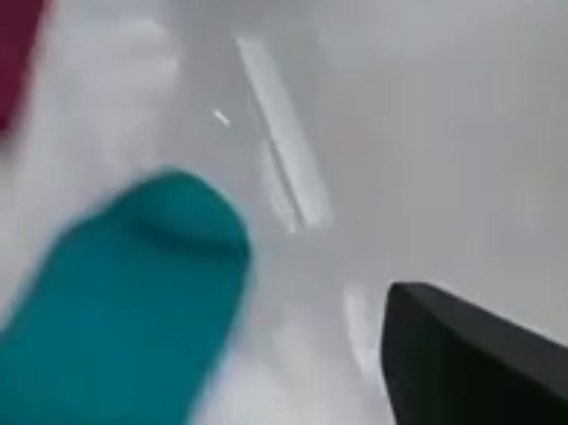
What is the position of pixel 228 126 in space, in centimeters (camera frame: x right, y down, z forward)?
(-2.6, -3.8, 42.1)

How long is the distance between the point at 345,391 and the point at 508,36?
0.628 ft

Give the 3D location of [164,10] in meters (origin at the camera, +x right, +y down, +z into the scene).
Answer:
(-0.057, -0.096, 0.445)

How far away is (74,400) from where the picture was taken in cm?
34.8

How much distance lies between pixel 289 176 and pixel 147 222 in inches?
2.65

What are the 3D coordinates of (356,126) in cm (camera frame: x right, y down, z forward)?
(3.0, -3.8, 43.0)

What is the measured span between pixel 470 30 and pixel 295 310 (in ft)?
0.54

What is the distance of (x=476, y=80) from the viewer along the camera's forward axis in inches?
17.70

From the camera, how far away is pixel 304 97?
0.43 m

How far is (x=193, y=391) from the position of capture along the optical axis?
361 mm

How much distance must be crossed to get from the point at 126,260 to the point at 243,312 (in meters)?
0.05

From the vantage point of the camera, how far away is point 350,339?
0.38m

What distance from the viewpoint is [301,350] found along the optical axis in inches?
14.92

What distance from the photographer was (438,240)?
0.41m

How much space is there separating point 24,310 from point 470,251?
7.17 inches

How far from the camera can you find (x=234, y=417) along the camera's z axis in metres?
0.36

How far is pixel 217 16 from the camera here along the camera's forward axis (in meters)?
0.45
